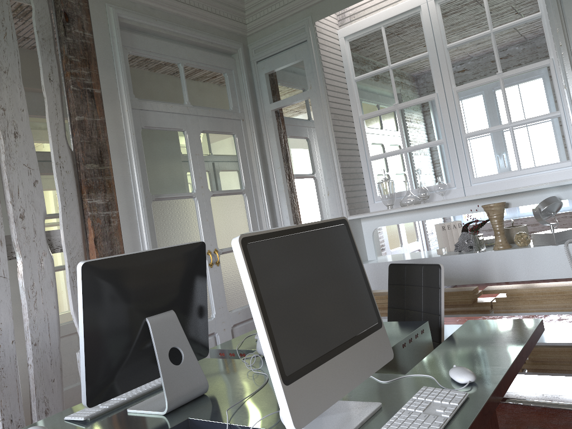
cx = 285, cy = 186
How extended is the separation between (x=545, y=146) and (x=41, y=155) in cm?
380

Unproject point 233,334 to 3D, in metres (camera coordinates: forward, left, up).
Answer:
(3.41, 0.36, -1.02)

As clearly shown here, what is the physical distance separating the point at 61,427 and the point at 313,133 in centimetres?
354

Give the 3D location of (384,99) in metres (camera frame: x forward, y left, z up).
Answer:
(3.74, -0.74, 0.66)

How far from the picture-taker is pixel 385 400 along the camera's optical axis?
4.19ft

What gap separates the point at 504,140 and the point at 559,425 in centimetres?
169

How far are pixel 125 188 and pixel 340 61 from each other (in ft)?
6.45

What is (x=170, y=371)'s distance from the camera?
1.49 metres

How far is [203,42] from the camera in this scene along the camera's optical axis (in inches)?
142

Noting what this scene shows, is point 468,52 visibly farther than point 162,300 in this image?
Yes

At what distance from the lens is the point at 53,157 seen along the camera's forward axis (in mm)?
2593

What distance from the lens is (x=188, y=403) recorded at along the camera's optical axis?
1.52m

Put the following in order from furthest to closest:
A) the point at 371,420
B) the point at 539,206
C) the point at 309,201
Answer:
the point at 309,201, the point at 539,206, the point at 371,420

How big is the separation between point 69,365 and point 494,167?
3576mm

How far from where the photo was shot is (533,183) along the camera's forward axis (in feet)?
10.3

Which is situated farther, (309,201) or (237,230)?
(309,201)

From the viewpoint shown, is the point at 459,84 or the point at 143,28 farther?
the point at 459,84

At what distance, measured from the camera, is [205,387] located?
1.56 metres

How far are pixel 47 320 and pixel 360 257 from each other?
1.75 metres

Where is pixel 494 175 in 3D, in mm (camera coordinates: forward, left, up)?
(3273, -1381, 78)

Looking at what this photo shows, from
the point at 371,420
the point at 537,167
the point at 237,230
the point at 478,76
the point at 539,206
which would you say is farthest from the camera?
the point at 237,230

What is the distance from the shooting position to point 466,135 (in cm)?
337

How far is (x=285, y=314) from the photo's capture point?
1097mm
